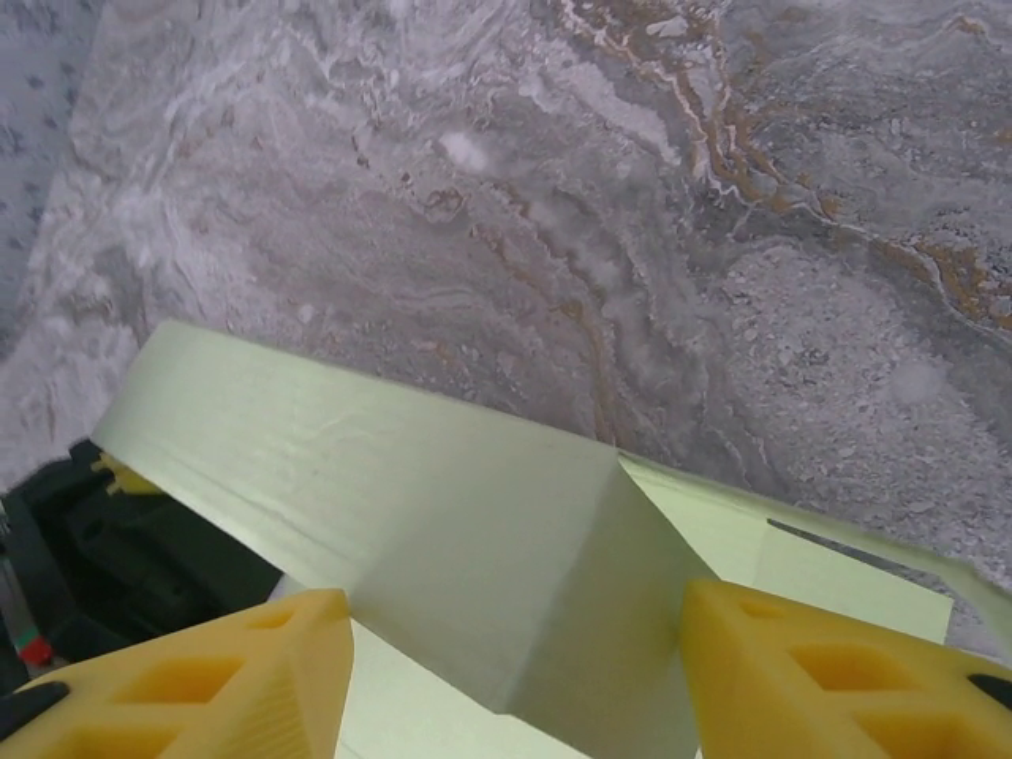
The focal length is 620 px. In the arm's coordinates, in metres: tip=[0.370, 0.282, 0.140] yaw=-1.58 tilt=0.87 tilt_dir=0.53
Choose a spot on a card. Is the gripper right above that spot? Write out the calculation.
Card: pixel (476, 539)
Where the gripper would land: (515, 613)
Offset right in the picture: about -0.002 m
Offset up in the picture: about 0.011 m
Picture right, in the arm's axes = (cos(yaw), sin(yaw)) = (cos(-1.58), sin(-1.58)) = (-0.009, -1.000)
Picture up, in the arm's axes = (-sin(yaw), cos(yaw)) = (1.000, -0.009)
Move = offset right * picture right + offset up * picture up = -0.002 * (-0.009, -1.000) + 0.011 * (1.000, -0.009) = (0.011, 0.002) m
New position = tip + move = (0.370, 0.282) + (0.011, 0.002) = (0.381, 0.284) m
Length of the move = sqrt(0.011^2 + 0.002^2) = 0.011 m
Lined up (within 0.02 m)? 0.011 < 0.02, so yes
